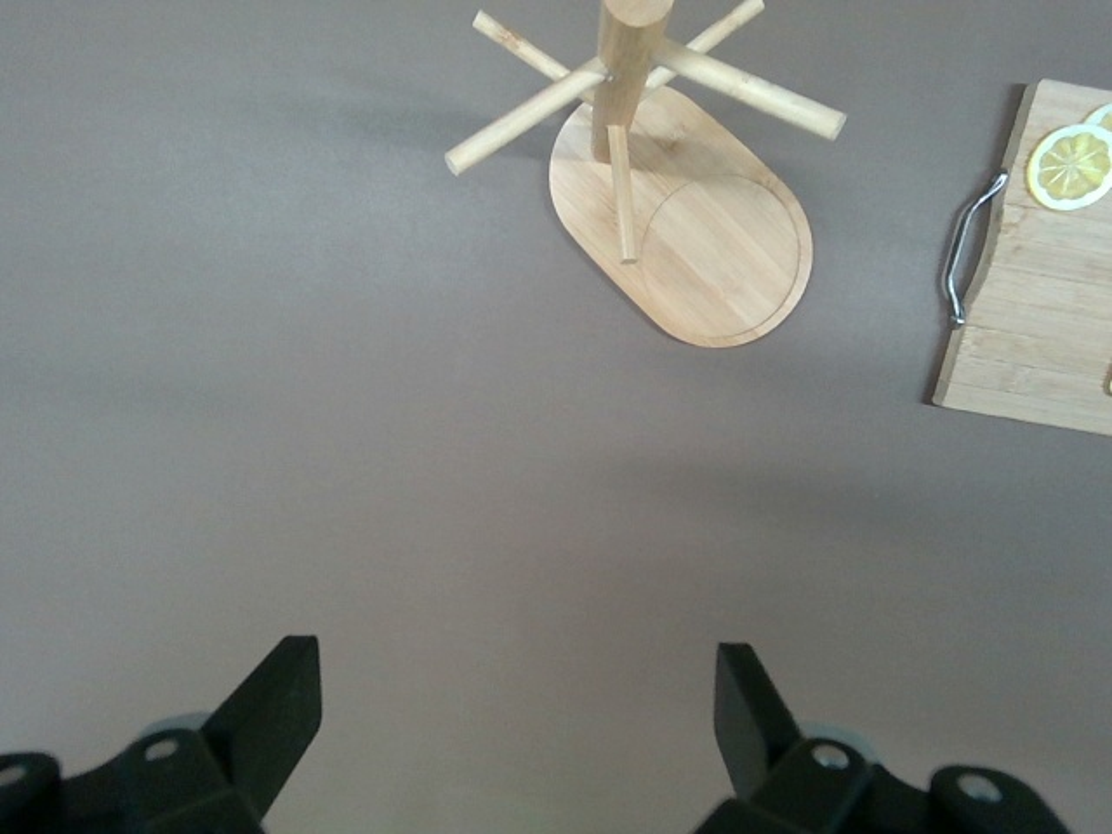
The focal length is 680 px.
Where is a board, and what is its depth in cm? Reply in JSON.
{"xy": [720, 273], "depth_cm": 51.7}
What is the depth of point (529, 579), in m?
0.584
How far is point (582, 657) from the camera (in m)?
0.598
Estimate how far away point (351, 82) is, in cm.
50.4
